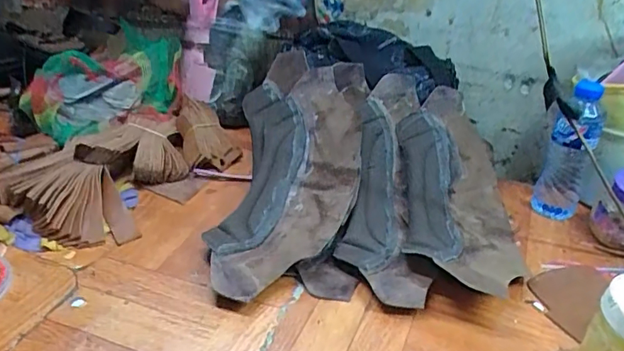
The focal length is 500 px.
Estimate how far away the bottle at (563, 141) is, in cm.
65.7
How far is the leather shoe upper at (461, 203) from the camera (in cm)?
64.0
